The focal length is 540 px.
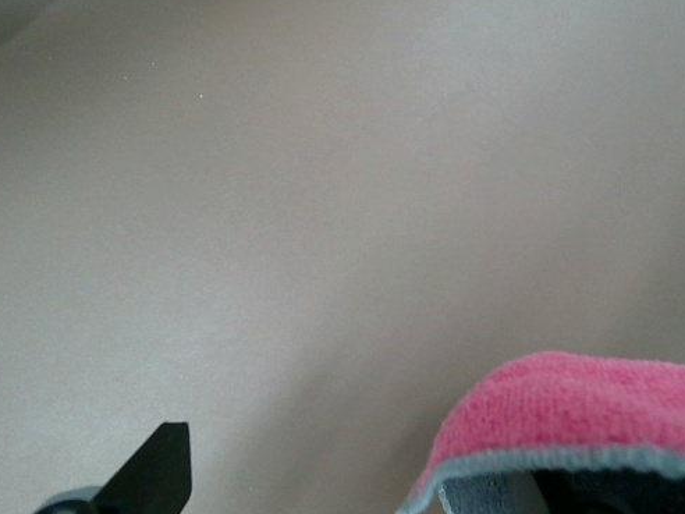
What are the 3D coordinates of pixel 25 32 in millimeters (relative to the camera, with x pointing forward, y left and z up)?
(374, 213, 152)

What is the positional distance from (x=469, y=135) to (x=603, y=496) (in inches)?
11.95

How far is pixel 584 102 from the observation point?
0.436 metres

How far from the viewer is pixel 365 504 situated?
1.096 feet

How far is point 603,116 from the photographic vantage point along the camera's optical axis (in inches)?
17.17

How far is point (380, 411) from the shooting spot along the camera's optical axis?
34.9cm

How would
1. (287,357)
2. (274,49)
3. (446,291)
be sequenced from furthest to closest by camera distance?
(274,49) → (446,291) → (287,357)

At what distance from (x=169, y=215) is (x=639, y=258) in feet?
1.154

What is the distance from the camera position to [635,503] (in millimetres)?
168

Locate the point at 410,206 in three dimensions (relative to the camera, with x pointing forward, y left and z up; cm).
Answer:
(38.8, -4.9, 3.6)

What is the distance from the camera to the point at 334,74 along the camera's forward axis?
1.327 feet

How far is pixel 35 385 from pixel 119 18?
0.250m

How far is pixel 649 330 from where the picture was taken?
394mm

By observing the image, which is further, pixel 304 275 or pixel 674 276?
pixel 674 276

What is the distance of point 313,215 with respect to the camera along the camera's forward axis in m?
0.375

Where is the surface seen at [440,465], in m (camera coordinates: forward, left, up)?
(0.164, -0.030, -0.063)

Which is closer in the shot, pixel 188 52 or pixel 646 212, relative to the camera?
pixel 188 52

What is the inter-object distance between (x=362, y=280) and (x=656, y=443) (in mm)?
263

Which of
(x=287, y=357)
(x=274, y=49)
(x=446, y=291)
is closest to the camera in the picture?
(x=287, y=357)

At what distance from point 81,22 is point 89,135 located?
86 mm

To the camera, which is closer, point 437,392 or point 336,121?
point 437,392

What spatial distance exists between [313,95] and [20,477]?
0.297m

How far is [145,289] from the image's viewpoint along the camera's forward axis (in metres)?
0.346
